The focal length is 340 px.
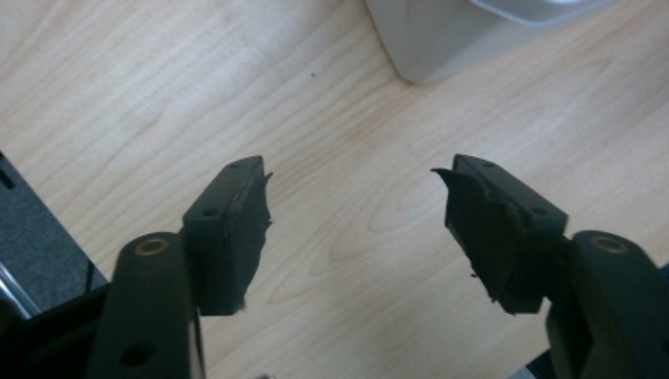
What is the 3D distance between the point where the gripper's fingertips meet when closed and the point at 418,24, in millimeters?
81

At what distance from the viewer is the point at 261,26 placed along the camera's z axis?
7.80 inches

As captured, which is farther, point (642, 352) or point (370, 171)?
point (370, 171)

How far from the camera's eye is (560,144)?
211mm

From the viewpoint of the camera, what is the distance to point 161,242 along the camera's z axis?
0.248 feet

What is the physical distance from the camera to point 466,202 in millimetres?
100

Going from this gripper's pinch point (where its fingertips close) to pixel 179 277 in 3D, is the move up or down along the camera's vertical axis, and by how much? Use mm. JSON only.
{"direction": "down", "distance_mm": 21}

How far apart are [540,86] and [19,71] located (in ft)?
1.005

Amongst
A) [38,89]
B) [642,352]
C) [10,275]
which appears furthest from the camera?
[10,275]

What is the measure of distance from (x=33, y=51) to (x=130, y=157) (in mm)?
79

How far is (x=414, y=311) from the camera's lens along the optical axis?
217 millimetres

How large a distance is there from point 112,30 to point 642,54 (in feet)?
1.036

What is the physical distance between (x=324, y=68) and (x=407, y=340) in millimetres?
176

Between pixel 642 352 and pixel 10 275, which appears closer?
pixel 642 352

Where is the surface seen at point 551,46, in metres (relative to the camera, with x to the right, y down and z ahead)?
(0.131, -0.087, 0.205)

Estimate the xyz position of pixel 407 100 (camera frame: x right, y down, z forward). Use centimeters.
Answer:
(4.4, -5.4, 20.5)

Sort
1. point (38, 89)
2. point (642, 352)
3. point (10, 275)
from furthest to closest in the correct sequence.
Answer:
point (10, 275)
point (38, 89)
point (642, 352)

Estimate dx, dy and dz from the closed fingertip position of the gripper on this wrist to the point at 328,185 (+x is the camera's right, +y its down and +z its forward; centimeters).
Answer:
(-0.8, 0.2, 10.0)

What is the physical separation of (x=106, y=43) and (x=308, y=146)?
0.426ft

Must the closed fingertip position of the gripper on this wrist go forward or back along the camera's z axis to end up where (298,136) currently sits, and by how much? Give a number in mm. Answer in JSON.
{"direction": "forward", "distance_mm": 97}

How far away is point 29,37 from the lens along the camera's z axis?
19.4cm

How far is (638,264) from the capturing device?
0.065m

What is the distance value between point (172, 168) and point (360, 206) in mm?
115

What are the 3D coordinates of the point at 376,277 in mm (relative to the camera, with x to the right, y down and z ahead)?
(26, 54, 214)

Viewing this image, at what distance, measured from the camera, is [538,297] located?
80 mm

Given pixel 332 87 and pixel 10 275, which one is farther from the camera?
pixel 10 275

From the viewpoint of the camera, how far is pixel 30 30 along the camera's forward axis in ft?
0.635
